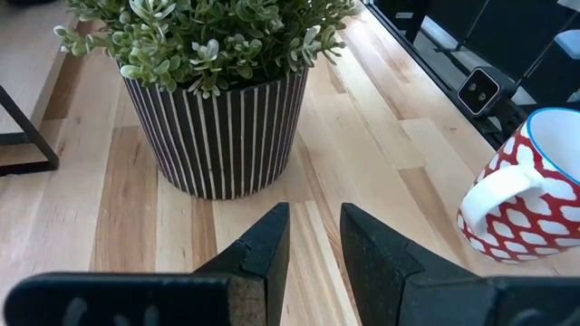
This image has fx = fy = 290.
**Question:** If two balls were rolled at equal speed straight from the camera, one to the red-and-white patterned mug and one to the plant, which object would be hit later, the red-and-white patterned mug or the plant?
a. the plant
b. the red-and-white patterned mug
**Answer:** b

**Question:** Sorting by position in the frame with the lowest in the image listed first, which of the red-and-white patterned mug or the plant comes first?
a. the plant
b. the red-and-white patterned mug
**Answer:** b

**Question:** A hand reaching in from which edge of the photo is more likely to knock the red-and-white patterned mug, left or right?
a. right
b. left
**Answer:** a

**Question:** With a depth crop keeping only points closer than some threshold, which of the plant or the red-and-white patterned mug could be kept while the other is removed?
a. the red-and-white patterned mug
b. the plant
**Answer:** b

**Question:** If the red-and-white patterned mug is tapped gently on its right side as the camera sees it, so it shifts a bit, are the plant and the red-and-white patterned mug further apart or closer together afterwards?
a. closer together
b. further apart
**Answer:** a

**Question:** If y increases upward from the bottom of the image, is the y of the plant minus the y of the red-and-white patterned mug positive or negative?
a. positive
b. negative
**Answer:** a

